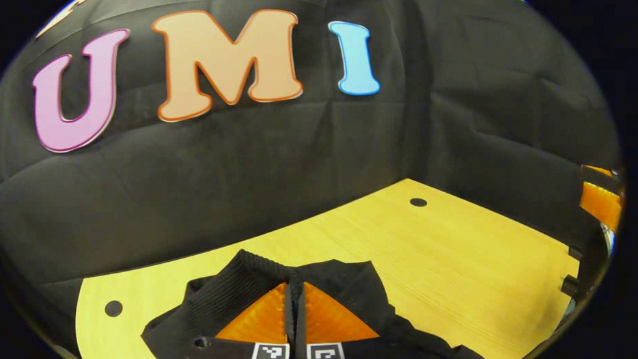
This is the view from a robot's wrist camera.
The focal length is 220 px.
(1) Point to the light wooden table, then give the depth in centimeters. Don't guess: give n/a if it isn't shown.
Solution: (455,260), 34.7 centimeters
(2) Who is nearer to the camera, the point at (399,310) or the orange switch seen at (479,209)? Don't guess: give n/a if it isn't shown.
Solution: n/a
